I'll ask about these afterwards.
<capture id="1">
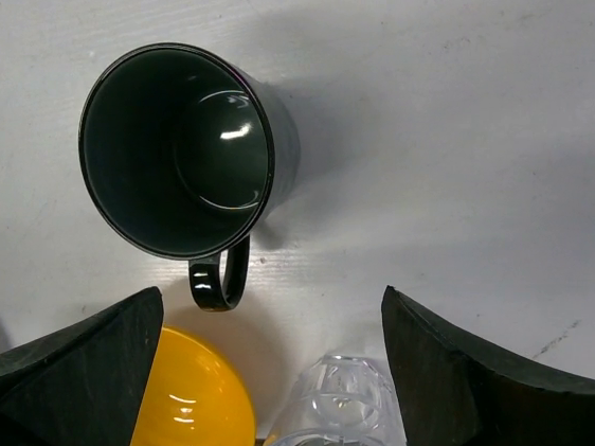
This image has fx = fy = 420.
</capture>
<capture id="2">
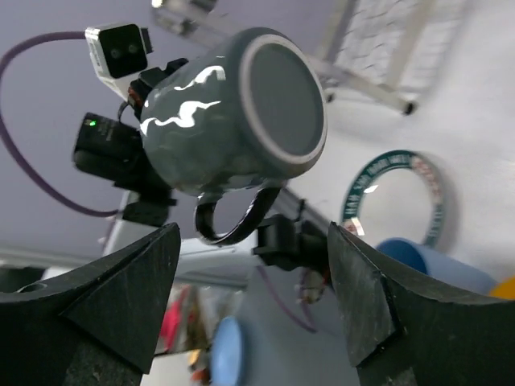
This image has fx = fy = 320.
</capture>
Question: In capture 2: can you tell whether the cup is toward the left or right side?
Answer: Right

